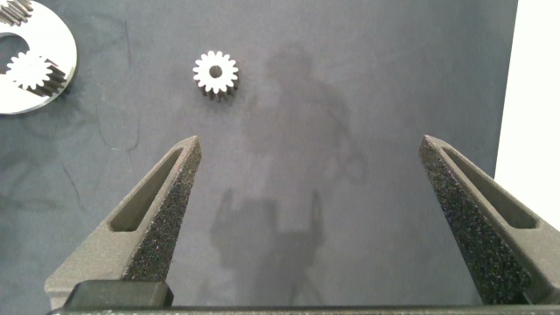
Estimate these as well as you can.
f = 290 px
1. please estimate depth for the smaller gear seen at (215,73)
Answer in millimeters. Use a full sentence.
Relative to the camera, the smaller gear seen at (215,73) sits at a depth of 337 mm.
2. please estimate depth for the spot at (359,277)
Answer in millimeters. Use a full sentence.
Relative to the camera, the spot at (359,277) sits at a depth of 346 mm.
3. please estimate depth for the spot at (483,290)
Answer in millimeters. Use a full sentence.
Relative to the camera, the spot at (483,290) sits at a depth of 84 mm.
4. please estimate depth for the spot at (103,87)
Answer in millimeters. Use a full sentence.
Relative to the camera, the spot at (103,87) sits at a depth of 336 mm.
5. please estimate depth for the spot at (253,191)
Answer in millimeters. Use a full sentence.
Relative to the camera, the spot at (253,191) sits at a depth of 343 mm.
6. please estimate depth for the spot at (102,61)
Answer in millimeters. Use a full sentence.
Relative to the camera, the spot at (102,61) sits at a depth of 339 mm.
